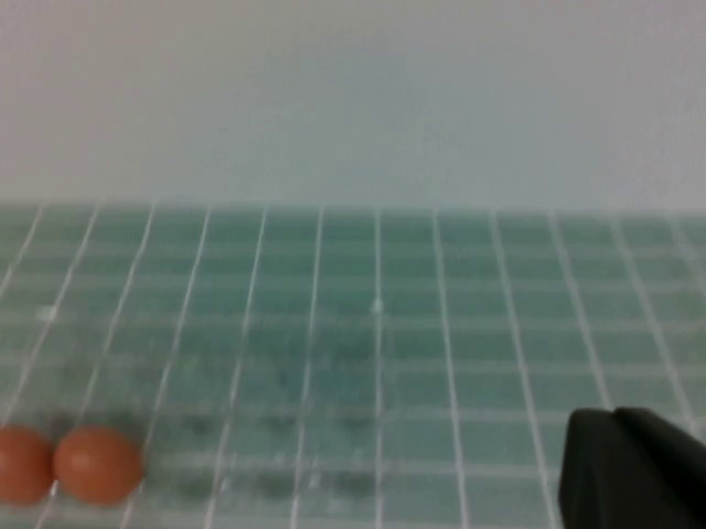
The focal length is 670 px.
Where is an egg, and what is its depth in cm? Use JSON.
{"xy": [99, 468], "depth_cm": 35.5}
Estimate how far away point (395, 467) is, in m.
0.412
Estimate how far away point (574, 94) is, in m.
0.494
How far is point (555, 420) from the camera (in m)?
0.433
